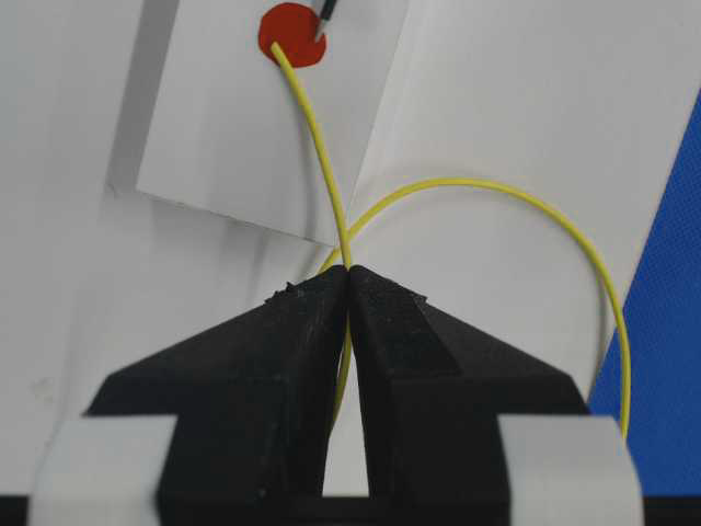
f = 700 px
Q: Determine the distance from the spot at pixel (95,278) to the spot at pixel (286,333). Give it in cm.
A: 12.1
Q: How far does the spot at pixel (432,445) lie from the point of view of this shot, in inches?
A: 2.7
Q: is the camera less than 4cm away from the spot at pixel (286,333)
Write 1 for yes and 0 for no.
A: 0
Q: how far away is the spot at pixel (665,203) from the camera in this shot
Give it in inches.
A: 8.6
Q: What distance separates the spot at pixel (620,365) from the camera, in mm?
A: 220
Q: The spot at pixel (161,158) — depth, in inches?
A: 7.1
